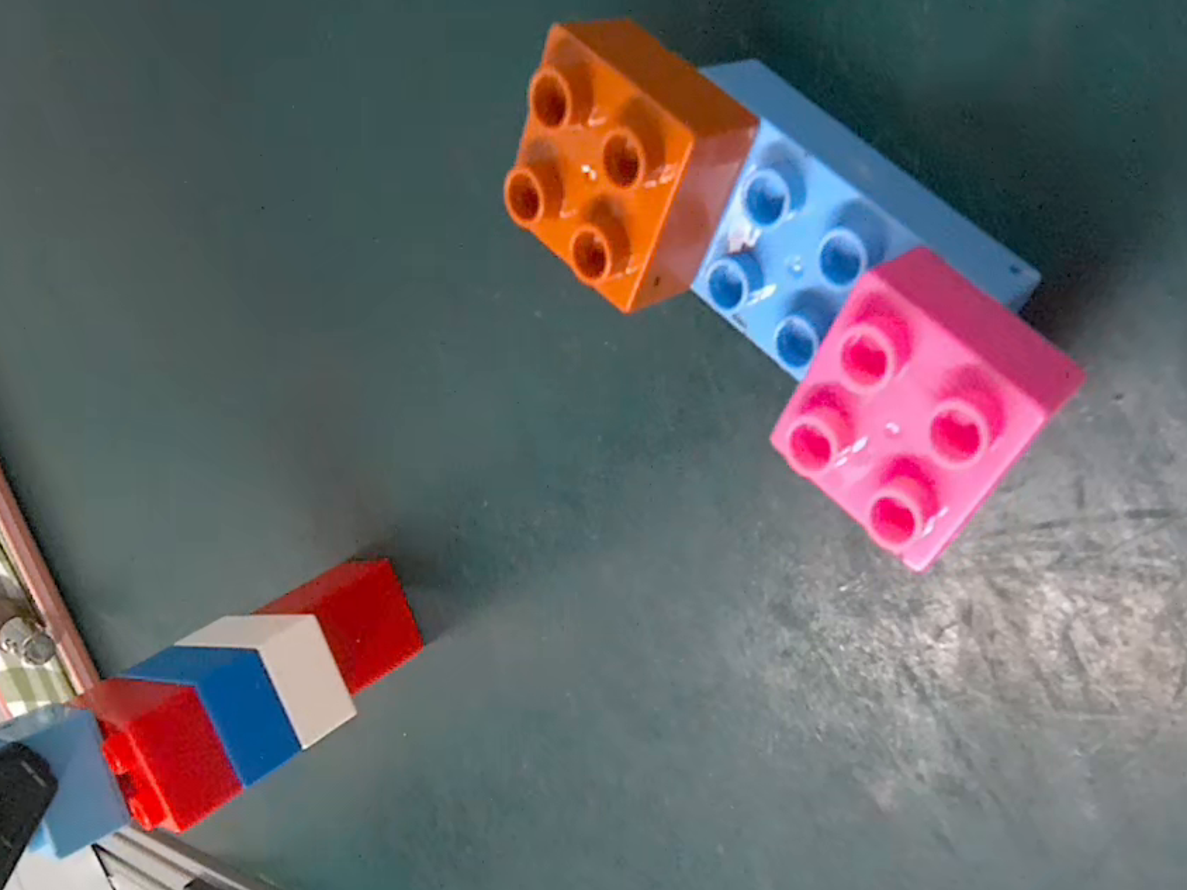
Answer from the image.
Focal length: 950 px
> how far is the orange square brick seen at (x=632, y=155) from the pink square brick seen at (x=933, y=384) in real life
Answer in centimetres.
About 5.9 centimetres
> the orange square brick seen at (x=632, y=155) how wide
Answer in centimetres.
About 3.6 centimetres
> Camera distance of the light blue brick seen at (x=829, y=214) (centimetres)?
About 15.6 centimetres
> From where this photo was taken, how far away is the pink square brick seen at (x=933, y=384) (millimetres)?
About 135 millimetres
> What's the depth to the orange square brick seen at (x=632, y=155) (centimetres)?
About 15.3 centimetres
